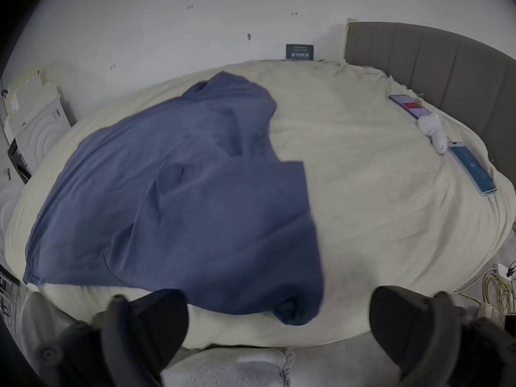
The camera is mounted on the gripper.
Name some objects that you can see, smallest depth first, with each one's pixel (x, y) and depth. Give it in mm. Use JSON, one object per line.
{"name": "blue t-shirt", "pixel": [190, 193], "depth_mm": 176}
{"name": "dark blue box", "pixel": [293, 51], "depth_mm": 858}

